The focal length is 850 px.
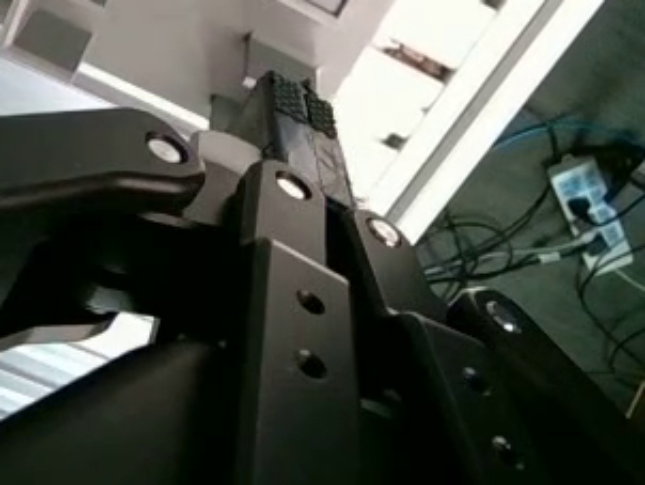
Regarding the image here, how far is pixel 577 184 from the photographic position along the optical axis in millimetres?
1423

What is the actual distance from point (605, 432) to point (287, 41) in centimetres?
28.1

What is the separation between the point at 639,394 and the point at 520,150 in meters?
0.632

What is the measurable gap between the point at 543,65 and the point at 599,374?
1444 millimetres

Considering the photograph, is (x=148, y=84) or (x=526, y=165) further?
(x=526, y=165)

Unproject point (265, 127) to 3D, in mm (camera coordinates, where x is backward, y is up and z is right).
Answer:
(-152, 21, -10)

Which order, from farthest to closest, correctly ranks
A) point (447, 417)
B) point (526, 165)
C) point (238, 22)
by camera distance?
1. point (526, 165)
2. point (238, 22)
3. point (447, 417)

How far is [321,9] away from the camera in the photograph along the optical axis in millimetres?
345

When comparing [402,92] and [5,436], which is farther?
[402,92]

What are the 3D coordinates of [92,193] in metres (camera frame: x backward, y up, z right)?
(-0.100, 0.006, -0.028)

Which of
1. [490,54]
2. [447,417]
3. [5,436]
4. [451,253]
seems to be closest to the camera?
[5,436]

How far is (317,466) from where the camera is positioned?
0.074 metres

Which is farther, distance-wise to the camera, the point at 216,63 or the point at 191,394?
the point at 216,63

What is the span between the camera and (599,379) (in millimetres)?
1727

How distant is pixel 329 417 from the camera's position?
0.267 feet

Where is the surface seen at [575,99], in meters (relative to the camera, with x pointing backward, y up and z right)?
(-1.361, 0.227, 0.395)

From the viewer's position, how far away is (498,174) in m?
1.439

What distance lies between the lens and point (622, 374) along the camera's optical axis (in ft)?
5.637

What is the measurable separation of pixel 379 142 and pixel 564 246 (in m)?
1.159

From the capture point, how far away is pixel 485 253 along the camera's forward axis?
153.0 cm

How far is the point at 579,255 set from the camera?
1531 mm

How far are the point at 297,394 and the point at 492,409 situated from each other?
0.024m

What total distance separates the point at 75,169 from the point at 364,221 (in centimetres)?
5.0
